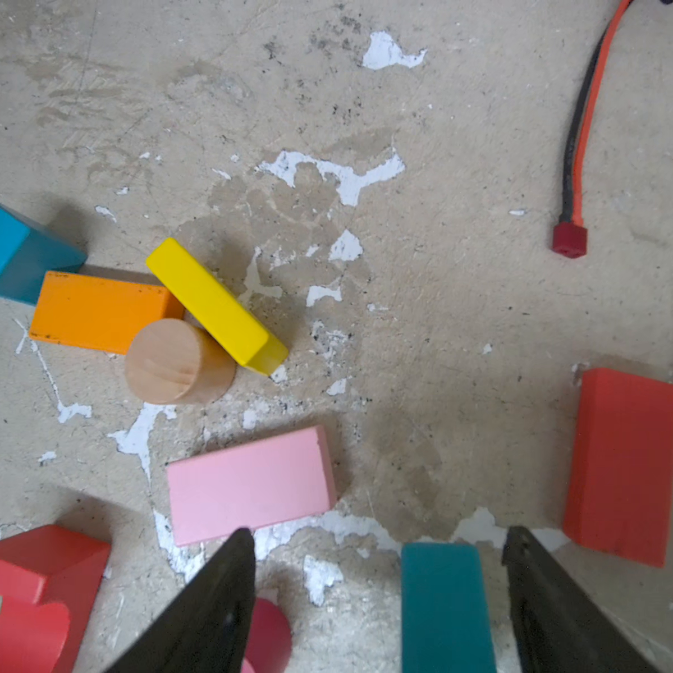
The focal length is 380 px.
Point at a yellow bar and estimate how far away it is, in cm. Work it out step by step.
Position in the image: (228, 321)
Edges: (201, 324), (230, 294)
Apparent span = √((230 − 201)² + (324 − 294)²) = 42 px
True span ≈ 1.5 cm
Distance from the camera = focal length × true span ÷ apparent span = 380 × 1.5 ÷ 42 = 13.6 cm
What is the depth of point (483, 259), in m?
0.167
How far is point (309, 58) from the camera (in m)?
0.192
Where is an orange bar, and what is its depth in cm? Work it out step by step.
Position in the image: (94, 312)
Edges: (102, 350), (112, 280)
Apparent span = √((112 − 102)² + (350 − 280)²) = 71 px
True span ≈ 2.8 cm
Distance from the camera = focal length × true span ÷ apparent span = 380 × 2.8 ÷ 71 = 15.0 cm
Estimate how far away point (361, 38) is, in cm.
19.2
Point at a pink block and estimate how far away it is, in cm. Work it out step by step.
Position in the image: (254, 485)
Edges: (170, 504), (330, 466)
Apparent span = √((330 − 170)² + (504 − 466)²) = 164 px
True span ≈ 6.3 cm
Distance from the camera = focal length × true span ÷ apparent span = 380 × 6.3 ÷ 164 = 14.6 cm
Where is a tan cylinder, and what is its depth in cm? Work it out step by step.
Position in the image: (179, 368)
Edges: (181, 320), (181, 403)
Apparent span = 403 − 320 = 83 px
True span ≈ 2.9 cm
Distance from the camera = focal length × true span ÷ apparent span = 380 × 2.9 ÷ 83 = 13.3 cm
